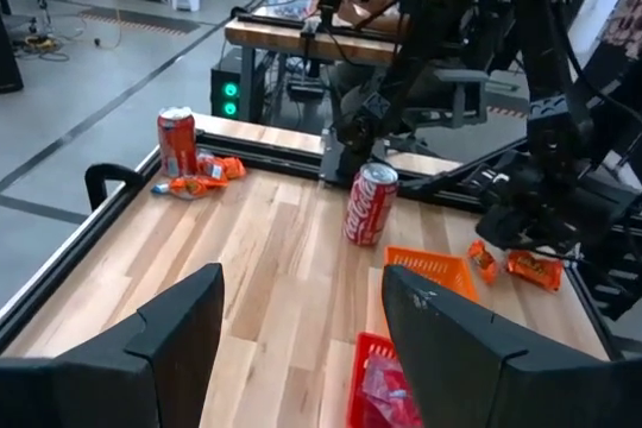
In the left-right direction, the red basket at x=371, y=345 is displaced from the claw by 4.0 inches right.
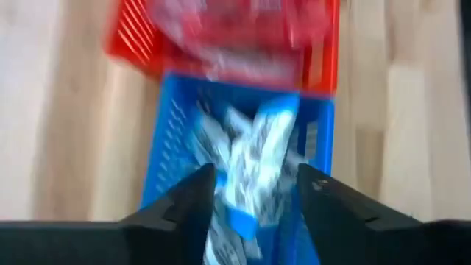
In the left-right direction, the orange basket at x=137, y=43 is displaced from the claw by 3.0 inches left.
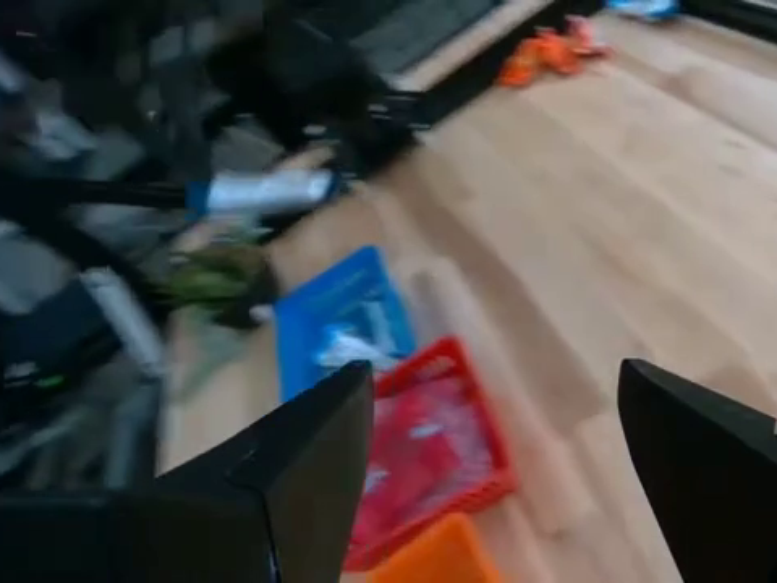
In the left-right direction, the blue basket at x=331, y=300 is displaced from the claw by 5.2 inches left.
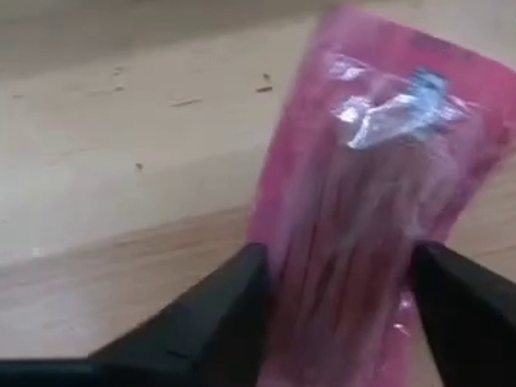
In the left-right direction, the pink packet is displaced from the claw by 0.5 inches right.
